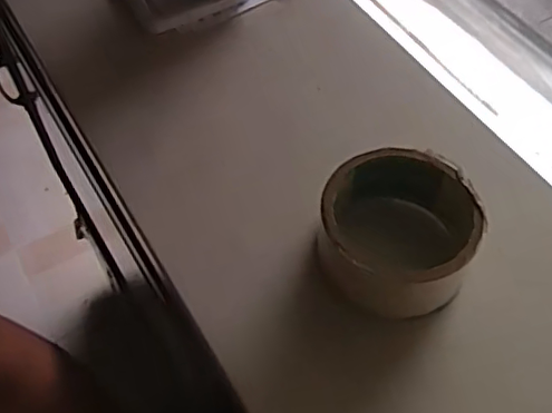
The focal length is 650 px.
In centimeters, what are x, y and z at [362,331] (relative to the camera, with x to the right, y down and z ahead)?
(4.8, 6.9, 36.3)

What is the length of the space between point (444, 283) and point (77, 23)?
345 mm

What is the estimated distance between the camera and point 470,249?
0.34 metres

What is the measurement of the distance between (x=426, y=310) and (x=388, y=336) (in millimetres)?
26

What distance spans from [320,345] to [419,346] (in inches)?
2.22

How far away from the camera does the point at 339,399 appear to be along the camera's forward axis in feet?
1.13

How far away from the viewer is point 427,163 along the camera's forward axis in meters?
0.37

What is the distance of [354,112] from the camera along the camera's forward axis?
43.5 cm

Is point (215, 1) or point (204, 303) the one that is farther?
point (215, 1)

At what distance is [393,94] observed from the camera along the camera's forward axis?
0.44m

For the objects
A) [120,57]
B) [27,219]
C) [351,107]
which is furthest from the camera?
[27,219]

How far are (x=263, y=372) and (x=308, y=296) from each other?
0.05 meters

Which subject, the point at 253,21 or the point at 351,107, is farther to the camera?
the point at 253,21

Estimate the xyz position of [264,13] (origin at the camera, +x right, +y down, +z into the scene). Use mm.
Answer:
(-9, -153, 518)

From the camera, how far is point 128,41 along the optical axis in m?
0.49

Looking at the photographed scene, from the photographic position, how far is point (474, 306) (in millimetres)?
383

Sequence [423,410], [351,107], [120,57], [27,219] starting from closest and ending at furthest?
[423,410] < [351,107] < [120,57] < [27,219]

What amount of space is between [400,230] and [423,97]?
0.10 m

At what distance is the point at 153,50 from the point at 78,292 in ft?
4.69

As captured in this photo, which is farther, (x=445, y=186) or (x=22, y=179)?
(x=22, y=179)

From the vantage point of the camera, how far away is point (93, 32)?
0.50 meters

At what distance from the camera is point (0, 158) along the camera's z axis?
2.03m

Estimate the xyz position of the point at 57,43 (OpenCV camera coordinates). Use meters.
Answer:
(-0.165, -0.123, 0.494)
